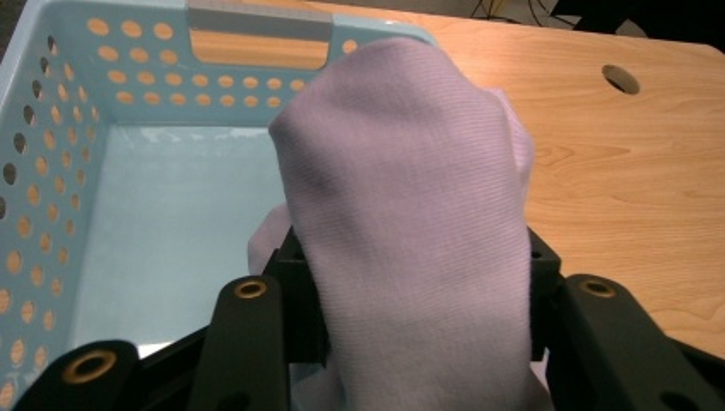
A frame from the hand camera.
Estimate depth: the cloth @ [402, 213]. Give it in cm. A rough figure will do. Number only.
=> 6
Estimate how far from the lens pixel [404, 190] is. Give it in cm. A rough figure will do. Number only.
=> 6
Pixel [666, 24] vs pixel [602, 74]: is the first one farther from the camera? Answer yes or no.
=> Yes.
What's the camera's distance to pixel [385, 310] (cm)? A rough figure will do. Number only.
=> 6
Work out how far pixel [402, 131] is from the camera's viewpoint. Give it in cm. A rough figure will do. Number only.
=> 6
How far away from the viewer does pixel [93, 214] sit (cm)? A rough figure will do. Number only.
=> 21
